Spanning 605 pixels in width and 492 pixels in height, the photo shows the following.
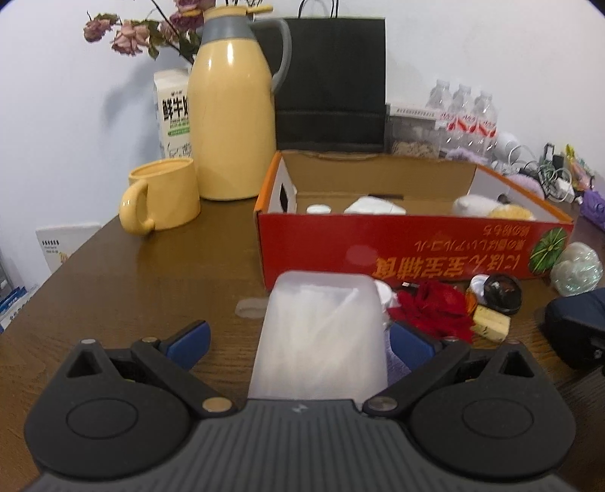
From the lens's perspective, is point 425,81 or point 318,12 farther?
point 425,81

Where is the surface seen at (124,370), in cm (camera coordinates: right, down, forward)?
(-6.2, 4.1, 7.8)

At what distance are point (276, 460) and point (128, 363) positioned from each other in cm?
6.6

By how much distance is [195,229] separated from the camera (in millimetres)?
341

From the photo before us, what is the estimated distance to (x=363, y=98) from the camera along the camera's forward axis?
0.47 metres

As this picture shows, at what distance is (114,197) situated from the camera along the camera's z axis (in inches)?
27.85

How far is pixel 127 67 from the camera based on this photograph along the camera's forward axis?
51.6cm

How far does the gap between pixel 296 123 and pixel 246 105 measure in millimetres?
166

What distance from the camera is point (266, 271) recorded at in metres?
0.22

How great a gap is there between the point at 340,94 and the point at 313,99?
54 millimetres

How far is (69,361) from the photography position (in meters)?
0.06

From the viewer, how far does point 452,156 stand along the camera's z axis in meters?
0.45

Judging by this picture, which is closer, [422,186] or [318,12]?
[422,186]

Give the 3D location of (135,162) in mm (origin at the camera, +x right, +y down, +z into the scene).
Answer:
(-456, -248, 656)

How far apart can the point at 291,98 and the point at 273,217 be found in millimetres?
401

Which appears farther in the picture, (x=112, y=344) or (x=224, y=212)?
(x=224, y=212)

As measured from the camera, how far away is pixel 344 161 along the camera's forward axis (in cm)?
39.5

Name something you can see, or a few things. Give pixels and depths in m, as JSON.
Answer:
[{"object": "yellow thermos", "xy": [231, 114], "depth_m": 0.360}, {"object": "translucent white plastic box", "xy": [321, 333], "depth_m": 0.136}, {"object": "yellow mug", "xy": [163, 195], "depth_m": 0.320}]
